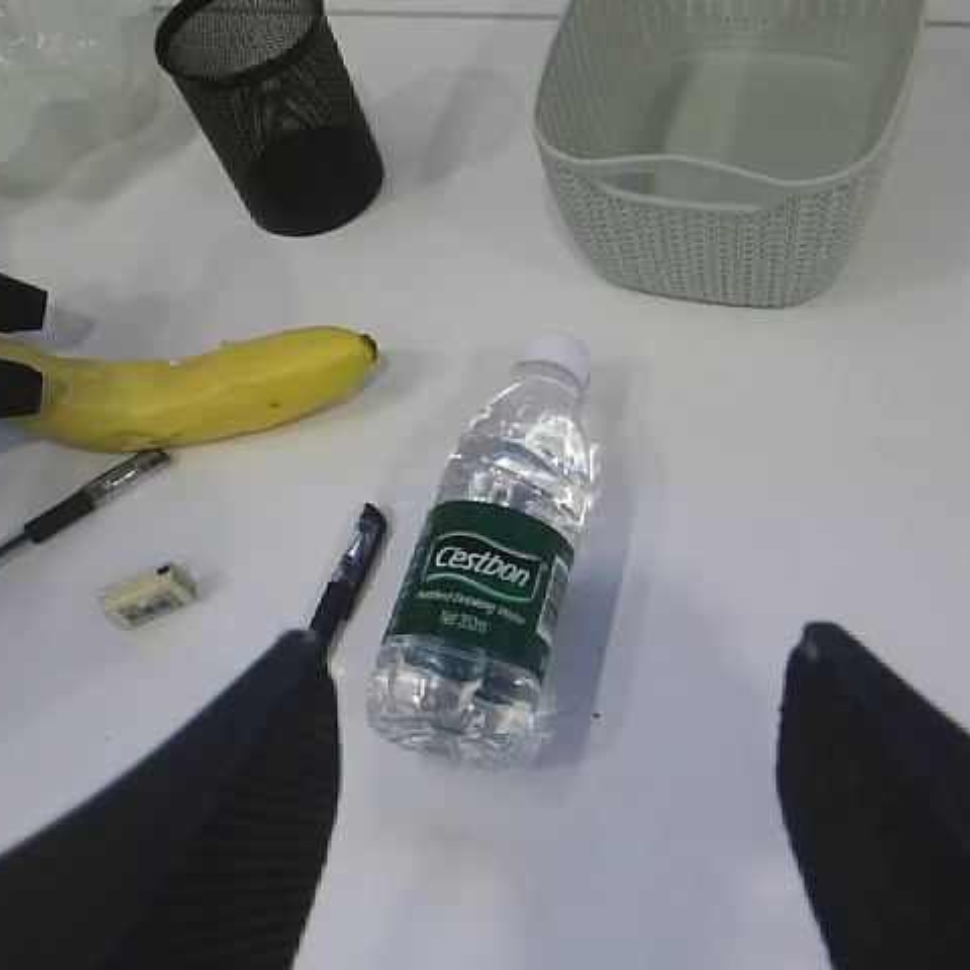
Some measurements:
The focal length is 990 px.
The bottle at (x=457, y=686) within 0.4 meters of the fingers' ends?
yes
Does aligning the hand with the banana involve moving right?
no
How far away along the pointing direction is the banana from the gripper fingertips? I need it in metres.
0.320
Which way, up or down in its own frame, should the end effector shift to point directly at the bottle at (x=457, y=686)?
down
